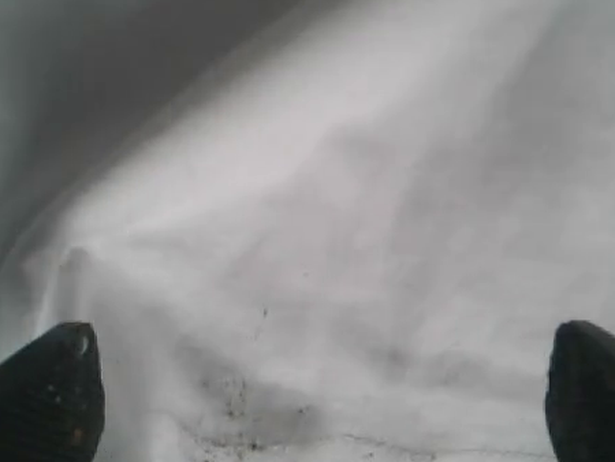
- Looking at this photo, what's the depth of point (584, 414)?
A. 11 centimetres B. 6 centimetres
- A. 11 centimetres
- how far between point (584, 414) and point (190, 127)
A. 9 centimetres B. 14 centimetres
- A. 9 centimetres
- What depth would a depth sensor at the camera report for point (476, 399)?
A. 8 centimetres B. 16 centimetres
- B. 16 centimetres
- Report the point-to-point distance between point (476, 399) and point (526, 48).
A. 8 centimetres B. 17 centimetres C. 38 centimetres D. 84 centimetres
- A. 8 centimetres
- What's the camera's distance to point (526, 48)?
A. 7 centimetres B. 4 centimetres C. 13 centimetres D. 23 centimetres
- C. 13 centimetres
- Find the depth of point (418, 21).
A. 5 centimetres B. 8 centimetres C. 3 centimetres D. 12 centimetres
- D. 12 centimetres
